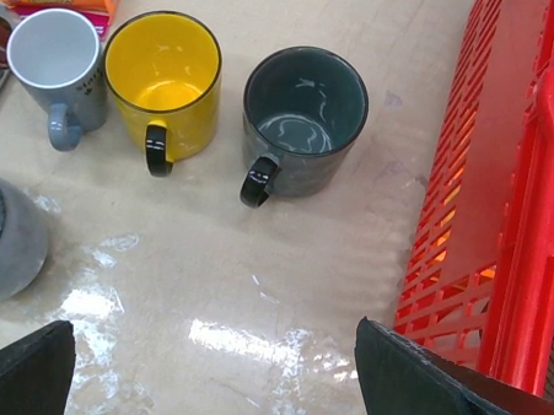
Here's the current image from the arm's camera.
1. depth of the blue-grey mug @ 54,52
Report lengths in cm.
That's 36.4 cm.
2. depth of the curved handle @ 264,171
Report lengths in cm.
That's 34.1 cm.
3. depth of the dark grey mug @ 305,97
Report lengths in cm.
That's 39.8 cm.
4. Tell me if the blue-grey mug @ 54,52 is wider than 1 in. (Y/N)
Y
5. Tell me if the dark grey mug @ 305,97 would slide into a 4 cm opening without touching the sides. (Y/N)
N
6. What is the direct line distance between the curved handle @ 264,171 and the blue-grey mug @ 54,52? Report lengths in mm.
186 mm
